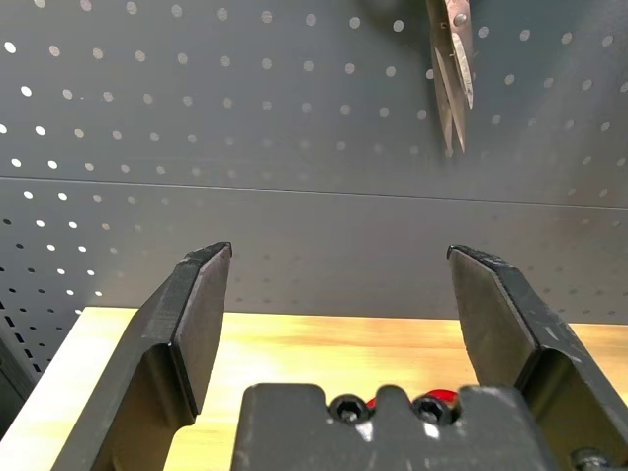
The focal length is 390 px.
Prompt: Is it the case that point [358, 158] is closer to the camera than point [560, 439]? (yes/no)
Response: no

